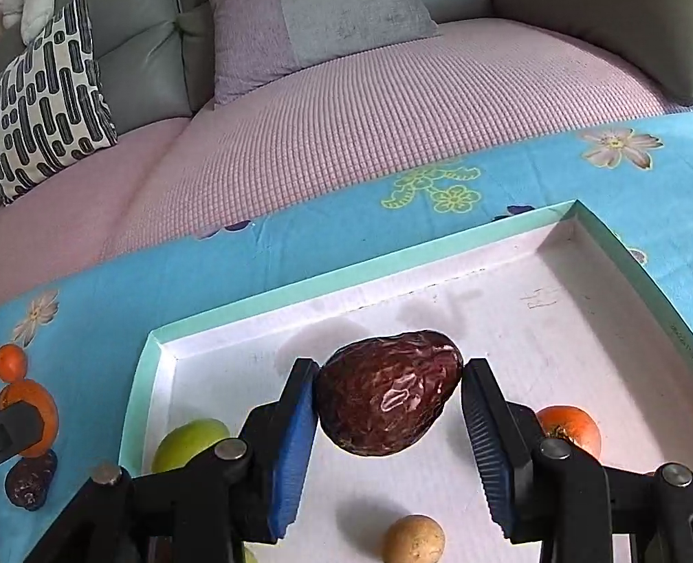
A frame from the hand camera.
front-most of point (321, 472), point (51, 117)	point (321, 472)
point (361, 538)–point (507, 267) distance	0.169 m
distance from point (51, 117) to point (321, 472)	0.887 m
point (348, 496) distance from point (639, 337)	0.161 m
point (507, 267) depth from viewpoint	0.237 m
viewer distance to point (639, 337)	0.173 m
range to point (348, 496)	0.173 m
